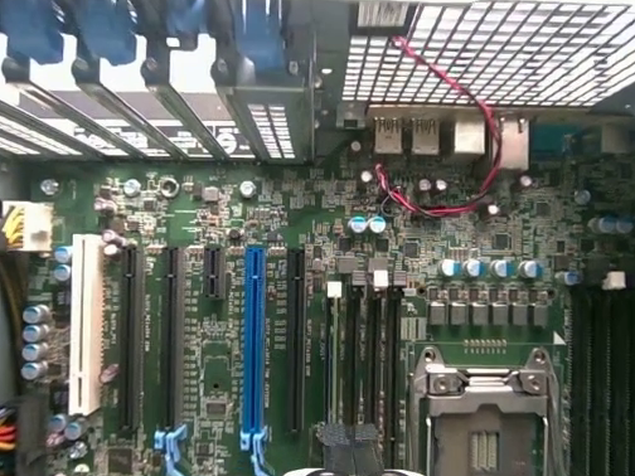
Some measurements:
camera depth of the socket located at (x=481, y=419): 24 cm
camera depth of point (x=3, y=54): 15 cm
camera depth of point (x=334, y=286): 23 cm
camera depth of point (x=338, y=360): 25 cm
